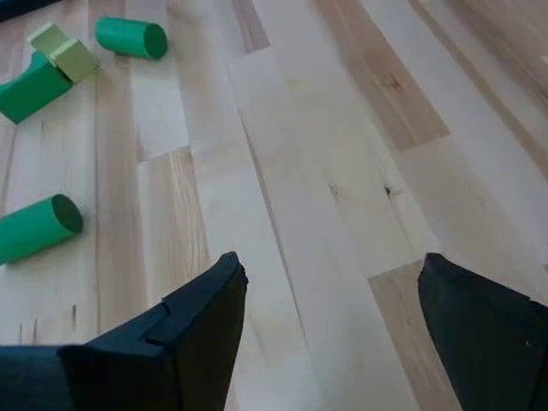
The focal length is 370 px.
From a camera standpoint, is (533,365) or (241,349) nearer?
(533,365)

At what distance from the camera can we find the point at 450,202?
216mm

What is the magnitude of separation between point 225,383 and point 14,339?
222mm

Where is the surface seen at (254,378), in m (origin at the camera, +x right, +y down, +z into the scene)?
(-0.010, 0.092, 0.195)

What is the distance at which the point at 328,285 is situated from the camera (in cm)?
21.0

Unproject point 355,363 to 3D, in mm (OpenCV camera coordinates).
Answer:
(42, 81, 187)

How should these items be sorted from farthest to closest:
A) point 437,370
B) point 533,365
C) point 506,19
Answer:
point 506,19 > point 437,370 > point 533,365

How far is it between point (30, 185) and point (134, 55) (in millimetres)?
148

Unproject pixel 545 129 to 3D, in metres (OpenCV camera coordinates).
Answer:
(0.174, -0.049, 0.224)

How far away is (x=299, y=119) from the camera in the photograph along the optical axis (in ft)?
0.908

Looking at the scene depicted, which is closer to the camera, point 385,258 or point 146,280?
point 385,258

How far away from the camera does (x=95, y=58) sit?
0.363 metres

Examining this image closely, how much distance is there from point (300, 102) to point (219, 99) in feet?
0.226

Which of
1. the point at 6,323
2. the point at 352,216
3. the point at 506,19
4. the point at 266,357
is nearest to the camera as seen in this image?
the point at 266,357

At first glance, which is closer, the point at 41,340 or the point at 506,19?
the point at 41,340

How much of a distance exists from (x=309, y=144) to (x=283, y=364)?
5.76 inches

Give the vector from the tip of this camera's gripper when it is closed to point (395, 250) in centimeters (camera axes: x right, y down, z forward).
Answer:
(5.4, 0.6, 10.2)

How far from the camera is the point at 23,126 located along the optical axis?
35.0cm

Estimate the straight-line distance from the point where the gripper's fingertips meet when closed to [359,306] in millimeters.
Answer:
103

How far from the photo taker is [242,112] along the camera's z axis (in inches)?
11.57

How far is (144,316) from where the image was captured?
70 millimetres

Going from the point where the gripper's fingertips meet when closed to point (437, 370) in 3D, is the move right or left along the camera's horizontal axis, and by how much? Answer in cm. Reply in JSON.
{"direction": "right", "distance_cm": 6.4}

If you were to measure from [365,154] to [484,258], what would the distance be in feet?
0.323

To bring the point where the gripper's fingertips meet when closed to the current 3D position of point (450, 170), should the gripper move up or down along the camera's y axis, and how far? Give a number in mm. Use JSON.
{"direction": "up", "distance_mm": 42}

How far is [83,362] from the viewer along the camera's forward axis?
39 millimetres

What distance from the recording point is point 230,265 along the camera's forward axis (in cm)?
9.7

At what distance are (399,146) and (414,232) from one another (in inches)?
2.52
